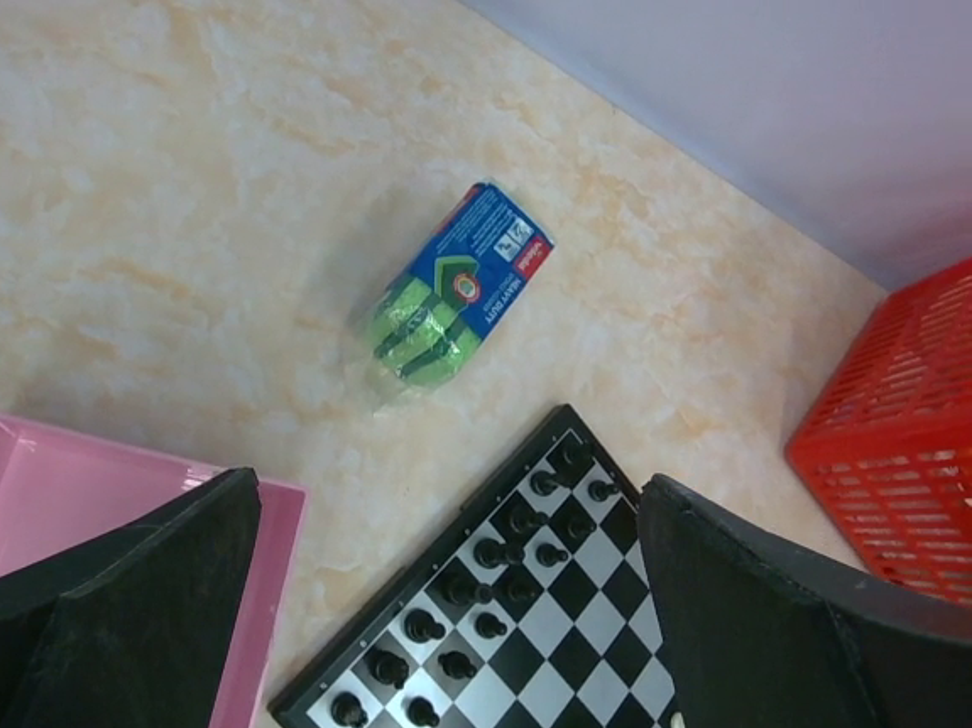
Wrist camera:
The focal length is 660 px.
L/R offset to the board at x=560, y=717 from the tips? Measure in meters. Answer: right by 0.078
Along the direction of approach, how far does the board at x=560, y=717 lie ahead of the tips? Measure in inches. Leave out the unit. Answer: 1.6
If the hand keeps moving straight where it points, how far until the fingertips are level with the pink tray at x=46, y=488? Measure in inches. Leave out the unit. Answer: 4.2
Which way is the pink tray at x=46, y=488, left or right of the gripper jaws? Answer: left
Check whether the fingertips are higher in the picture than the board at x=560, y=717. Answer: yes
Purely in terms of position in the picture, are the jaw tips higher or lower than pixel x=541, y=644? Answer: higher
